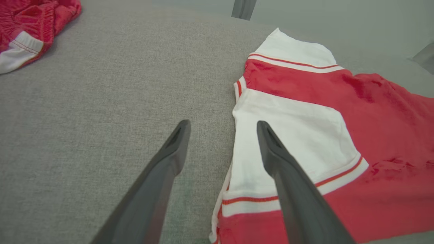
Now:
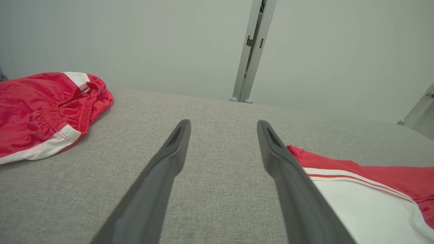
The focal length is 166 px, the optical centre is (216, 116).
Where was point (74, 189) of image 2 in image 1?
[46, 103]
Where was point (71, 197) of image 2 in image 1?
[43, 112]
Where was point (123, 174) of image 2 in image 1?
[99, 88]
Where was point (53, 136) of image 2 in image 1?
[10, 46]
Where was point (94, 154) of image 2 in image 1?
[63, 67]
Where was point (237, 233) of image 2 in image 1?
[225, 147]
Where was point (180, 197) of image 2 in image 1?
[166, 112]
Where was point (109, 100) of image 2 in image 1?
[76, 6]
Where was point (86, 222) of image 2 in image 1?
[63, 136]
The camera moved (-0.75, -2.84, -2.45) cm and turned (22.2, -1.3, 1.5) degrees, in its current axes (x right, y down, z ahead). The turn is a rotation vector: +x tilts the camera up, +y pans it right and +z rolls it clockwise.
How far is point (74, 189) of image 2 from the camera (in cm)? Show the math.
Same point in image 1: (46, 103)
Lens distortion: too large to triangulate
Depth ≈ 17.6 cm
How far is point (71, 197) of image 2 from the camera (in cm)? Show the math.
Same point in image 1: (43, 112)
Lens distortion: too large to triangulate
Depth ≈ 16.8 cm
